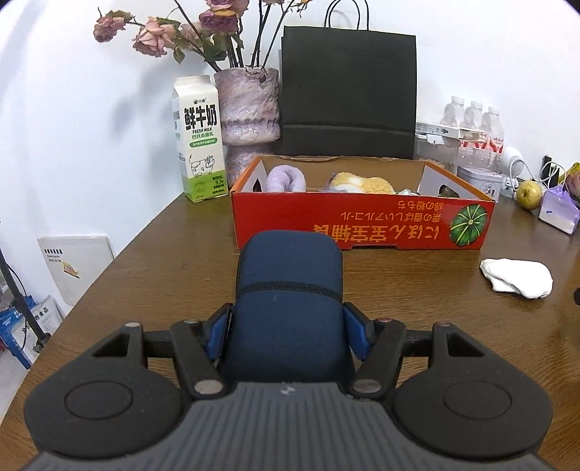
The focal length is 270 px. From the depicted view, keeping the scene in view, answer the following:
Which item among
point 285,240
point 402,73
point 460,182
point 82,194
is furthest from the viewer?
point 82,194

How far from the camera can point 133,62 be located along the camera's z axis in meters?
0.480

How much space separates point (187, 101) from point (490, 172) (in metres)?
0.643

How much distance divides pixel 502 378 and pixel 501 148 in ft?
2.334

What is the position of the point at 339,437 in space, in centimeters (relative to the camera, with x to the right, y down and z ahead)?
(1.0, 3.9, 4.2)

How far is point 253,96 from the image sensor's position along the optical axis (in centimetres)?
42.6

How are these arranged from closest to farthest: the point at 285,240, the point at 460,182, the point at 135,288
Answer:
the point at 285,240, the point at 135,288, the point at 460,182

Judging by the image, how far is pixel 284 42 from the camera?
0.394 metres

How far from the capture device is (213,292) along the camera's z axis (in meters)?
0.247

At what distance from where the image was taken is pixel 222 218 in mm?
403

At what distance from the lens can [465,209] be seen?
0.898ft

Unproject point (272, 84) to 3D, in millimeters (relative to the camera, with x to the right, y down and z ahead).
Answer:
(-30, -287, 437)

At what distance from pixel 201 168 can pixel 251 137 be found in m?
0.105

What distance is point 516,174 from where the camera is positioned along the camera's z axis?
508 millimetres

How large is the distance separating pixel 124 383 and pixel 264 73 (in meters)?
0.487

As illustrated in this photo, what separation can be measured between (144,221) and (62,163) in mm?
363

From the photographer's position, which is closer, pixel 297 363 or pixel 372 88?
pixel 297 363

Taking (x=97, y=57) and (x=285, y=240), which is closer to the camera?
(x=285, y=240)

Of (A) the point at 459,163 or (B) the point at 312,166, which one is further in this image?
(A) the point at 459,163

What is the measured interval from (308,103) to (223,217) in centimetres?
25.4

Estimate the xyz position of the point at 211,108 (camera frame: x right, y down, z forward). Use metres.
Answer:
(-0.134, -0.231, 0.418)

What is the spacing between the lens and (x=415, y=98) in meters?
0.413

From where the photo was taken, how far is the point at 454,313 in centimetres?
20.7
